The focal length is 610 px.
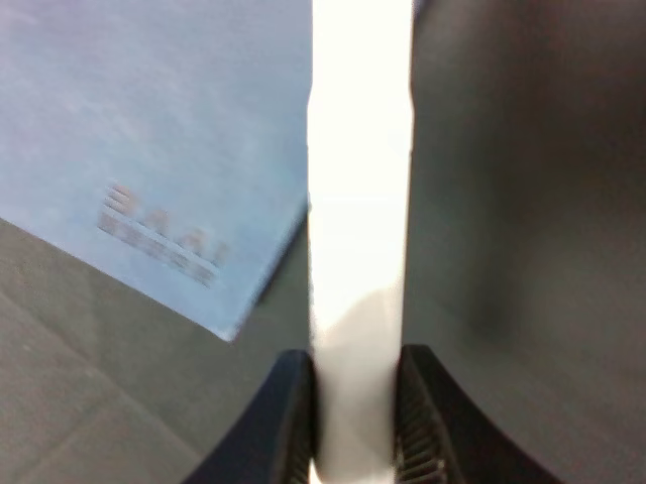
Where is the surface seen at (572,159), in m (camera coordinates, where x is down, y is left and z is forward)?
(-0.026, -0.075, 0.188)

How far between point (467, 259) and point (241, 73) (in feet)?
0.310

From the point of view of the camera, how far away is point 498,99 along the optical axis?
184mm

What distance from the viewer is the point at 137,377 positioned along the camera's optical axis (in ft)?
0.784

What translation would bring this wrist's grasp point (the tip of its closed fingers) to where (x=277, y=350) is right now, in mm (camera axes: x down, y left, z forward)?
(9, 22, 103)

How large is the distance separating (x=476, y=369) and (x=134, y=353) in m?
0.128

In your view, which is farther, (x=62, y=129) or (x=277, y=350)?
(x=277, y=350)

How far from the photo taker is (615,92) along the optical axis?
0.590 feet

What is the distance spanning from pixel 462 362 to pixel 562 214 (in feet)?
0.207

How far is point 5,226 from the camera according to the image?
0.220m

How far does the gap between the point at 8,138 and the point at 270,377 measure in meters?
0.128

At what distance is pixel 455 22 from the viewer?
0.178 m

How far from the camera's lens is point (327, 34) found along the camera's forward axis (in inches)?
3.42

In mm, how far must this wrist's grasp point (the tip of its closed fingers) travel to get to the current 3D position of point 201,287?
88

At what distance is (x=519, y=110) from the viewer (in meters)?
0.185

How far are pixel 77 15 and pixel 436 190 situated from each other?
11.6 cm

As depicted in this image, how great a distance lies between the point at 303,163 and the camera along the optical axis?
0.179 m

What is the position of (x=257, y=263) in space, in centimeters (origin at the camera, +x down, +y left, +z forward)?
(0.6, 2.2, 19.3)

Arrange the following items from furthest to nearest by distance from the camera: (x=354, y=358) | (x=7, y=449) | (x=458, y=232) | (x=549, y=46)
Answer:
(x=7, y=449) → (x=458, y=232) → (x=549, y=46) → (x=354, y=358)

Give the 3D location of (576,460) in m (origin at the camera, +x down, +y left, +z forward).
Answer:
(0.080, -0.093, 0.231)

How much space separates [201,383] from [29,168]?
0.328ft

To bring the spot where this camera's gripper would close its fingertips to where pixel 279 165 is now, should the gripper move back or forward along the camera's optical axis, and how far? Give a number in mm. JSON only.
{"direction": "forward", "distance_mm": 56}

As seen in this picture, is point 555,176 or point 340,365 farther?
point 555,176

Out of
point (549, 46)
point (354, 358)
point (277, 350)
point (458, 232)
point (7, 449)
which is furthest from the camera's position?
point (7, 449)

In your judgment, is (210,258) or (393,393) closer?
(393,393)

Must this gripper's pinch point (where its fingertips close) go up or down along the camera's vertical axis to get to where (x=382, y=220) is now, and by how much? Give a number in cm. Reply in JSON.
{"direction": "up", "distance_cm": 3.4}

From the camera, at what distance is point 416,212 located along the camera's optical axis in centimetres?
20.1
